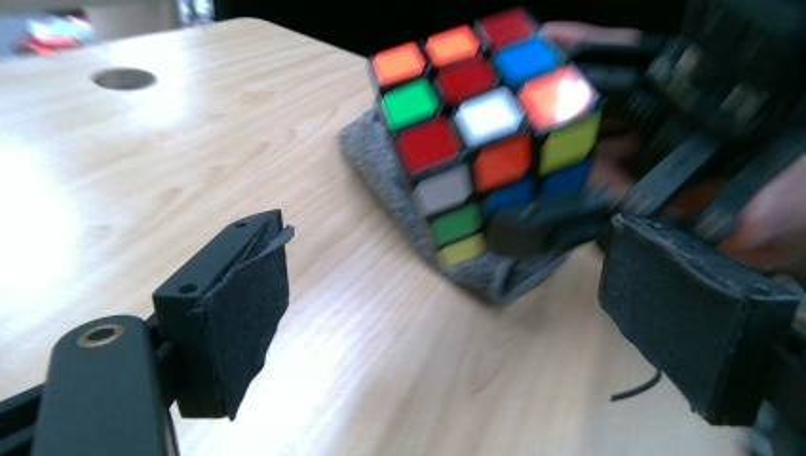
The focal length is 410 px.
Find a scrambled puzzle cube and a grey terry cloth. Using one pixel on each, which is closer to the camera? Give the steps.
Scrambled puzzle cube: at (491, 101), depth ≈ 14.4 cm
Grey terry cloth: at (497, 278), depth ≈ 24.4 cm
Comparison: 14.4 < 24.4
Closer: scrambled puzzle cube
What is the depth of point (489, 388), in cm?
20.2
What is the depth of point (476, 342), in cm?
22.2
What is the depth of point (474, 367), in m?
0.210
